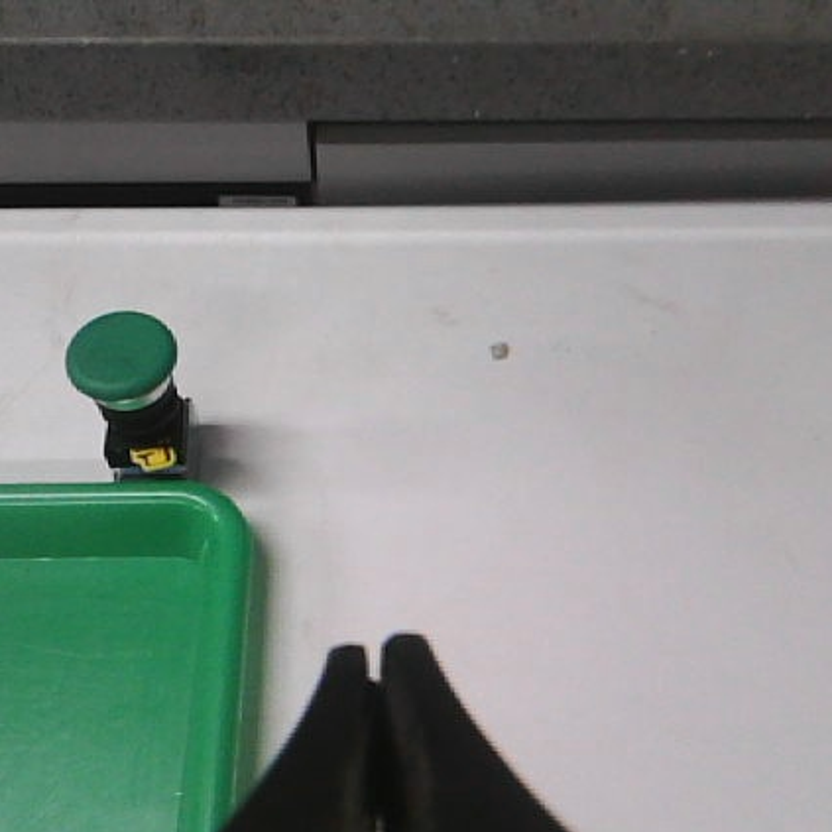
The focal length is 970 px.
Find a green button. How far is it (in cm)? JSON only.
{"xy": [124, 353], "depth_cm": 33.6}
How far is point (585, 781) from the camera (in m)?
0.33
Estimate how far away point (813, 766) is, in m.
0.33
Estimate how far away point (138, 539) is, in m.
0.37
